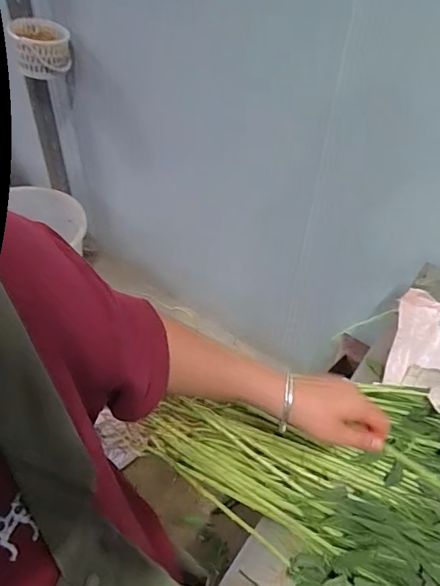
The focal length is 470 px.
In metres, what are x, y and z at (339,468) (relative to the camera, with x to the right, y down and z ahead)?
(0.176, 0.258, 0.682)

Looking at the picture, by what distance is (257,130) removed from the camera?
1.195 m

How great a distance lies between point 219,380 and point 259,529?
28.1cm

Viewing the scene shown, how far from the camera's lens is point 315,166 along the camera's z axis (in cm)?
117.8

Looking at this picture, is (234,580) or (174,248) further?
(174,248)

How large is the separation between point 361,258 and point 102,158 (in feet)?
3.170

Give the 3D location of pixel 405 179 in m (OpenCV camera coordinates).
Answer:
(0.424, -0.260, 1.066)

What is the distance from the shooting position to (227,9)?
3.082ft

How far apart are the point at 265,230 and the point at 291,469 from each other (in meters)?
0.935

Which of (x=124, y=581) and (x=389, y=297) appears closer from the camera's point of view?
(x=124, y=581)

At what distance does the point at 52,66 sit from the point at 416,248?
1145mm

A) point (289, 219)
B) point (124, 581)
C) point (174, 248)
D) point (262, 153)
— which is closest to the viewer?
point (124, 581)

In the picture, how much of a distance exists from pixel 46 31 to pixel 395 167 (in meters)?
1.047

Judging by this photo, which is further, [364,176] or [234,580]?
[364,176]

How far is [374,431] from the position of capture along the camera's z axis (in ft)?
1.606

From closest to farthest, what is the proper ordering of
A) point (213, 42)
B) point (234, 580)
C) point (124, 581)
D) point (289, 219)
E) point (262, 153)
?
point (124, 581) < point (234, 580) < point (213, 42) < point (262, 153) < point (289, 219)

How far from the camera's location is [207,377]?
50.1 centimetres

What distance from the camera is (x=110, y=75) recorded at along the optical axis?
145.4 cm

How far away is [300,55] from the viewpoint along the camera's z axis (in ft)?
2.883

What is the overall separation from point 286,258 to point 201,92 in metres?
0.576

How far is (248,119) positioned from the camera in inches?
46.33

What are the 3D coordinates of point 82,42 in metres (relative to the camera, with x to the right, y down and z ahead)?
(-0.423, -0.773, 1.445)

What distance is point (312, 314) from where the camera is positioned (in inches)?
63.59
